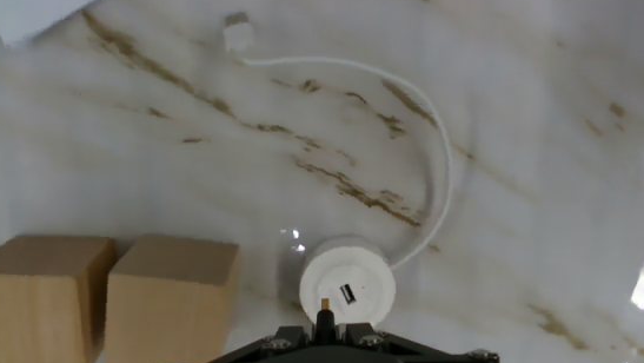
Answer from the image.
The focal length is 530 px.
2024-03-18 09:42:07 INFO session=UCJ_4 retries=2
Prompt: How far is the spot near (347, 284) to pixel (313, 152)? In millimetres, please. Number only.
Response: 82

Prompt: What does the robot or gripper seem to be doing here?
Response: Reaching toward the round white object

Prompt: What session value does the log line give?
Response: UCJ_4

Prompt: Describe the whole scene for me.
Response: A marble-patterned surface with brown veins is seen from above. A round white object with a curved white cable sits near the dark gripper at the bottom, and two light brown wooden blocks stand at the lower left.

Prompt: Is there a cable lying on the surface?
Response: Yes, a white cable curves across the surface.

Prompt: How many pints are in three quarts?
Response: Six pints

